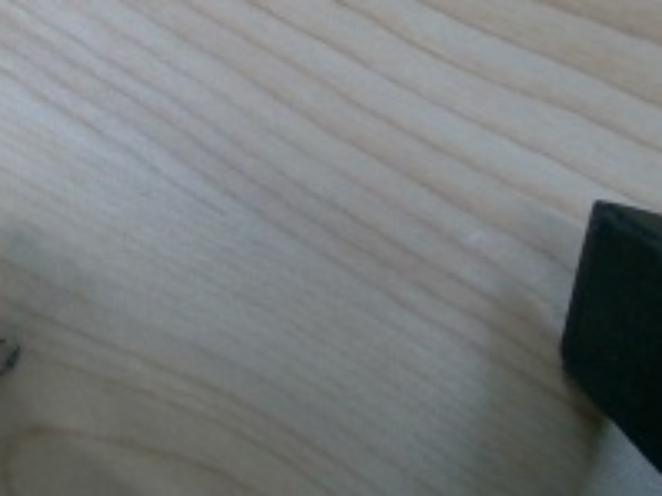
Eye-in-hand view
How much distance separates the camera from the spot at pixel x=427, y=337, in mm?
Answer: 109 mm
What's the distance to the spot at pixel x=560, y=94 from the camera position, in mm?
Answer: 130 mm
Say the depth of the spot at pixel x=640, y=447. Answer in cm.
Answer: 8.5 cm
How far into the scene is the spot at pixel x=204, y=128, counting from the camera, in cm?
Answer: 11.7 cm
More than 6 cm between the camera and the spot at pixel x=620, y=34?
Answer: yep
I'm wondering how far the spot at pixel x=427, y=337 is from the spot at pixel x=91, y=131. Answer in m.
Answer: 0.062 m
